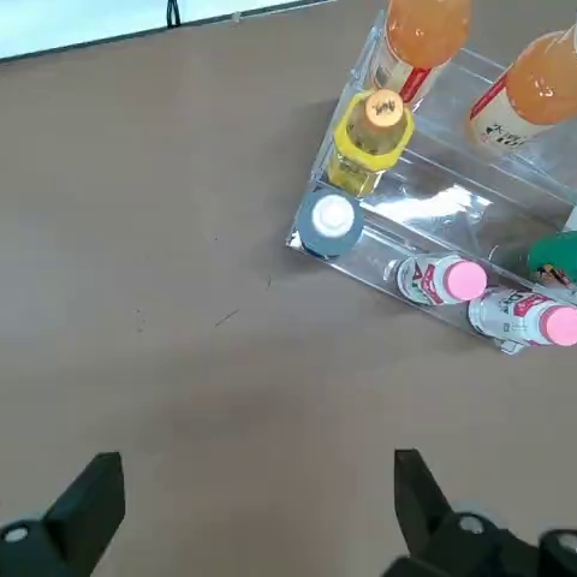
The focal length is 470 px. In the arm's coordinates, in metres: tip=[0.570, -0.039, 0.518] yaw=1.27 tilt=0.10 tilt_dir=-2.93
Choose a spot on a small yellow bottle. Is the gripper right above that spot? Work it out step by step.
Small yellow bottle: pixel (374, 131)
Going straight down, the gripper lands at: (302, 319)
Error right in the image: about 0.065 m
Error up in the image: about 0.171 m
Image right, in the arm's axes = (cos(yaw), sin(yaw)) = (cos(1.27), sin(1.27)) = (0.296, 0.955)
Image up, in the arm's axes = (-sin(yaw), cos(yaw)) = (-0.955, 0.296)
Move = error right * image right + error up * image up = 0.065 * (0.296, 0.955) + 0.171 * (-0.955, 0.296) = (-0.144, 0.113) m
Target = tip + move = (0.570, -0.039) + (-0.144, 0.113) = (0.426, 0.074) m
Length of the move = sqrt((-0.144)^2 + 0.113^2) = 0.183 m
Lined up (within 0.02 m)? 0.183 >= 0.02, so no
